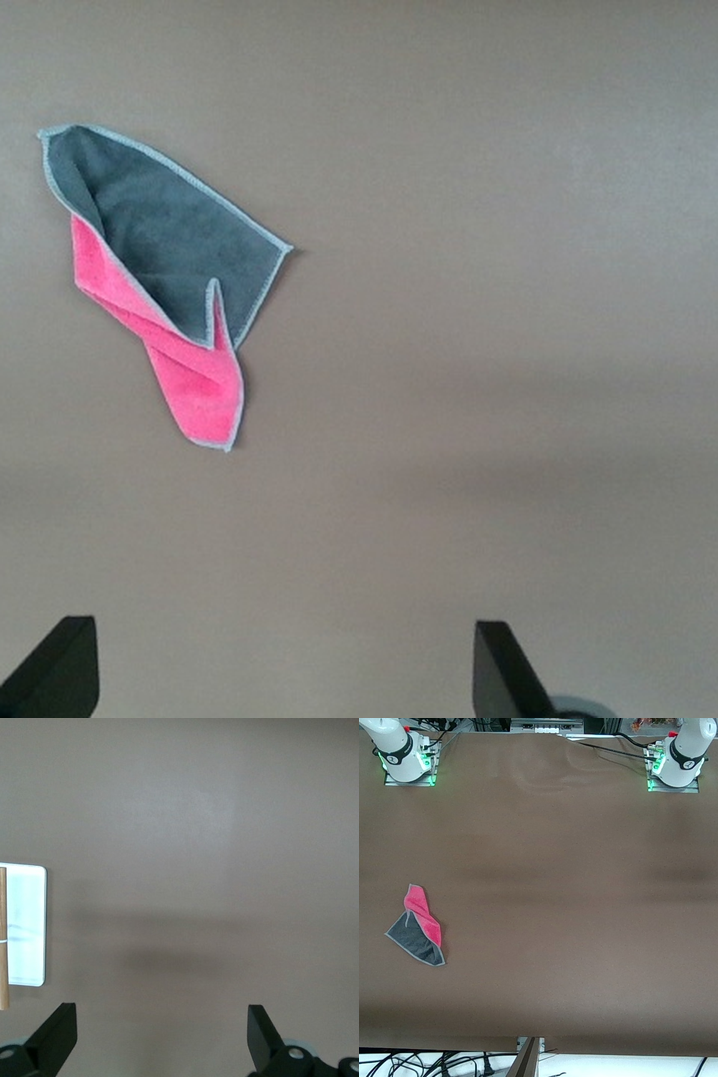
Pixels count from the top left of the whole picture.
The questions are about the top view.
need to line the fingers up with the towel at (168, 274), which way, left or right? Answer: left
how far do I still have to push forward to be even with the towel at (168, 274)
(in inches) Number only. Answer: 16
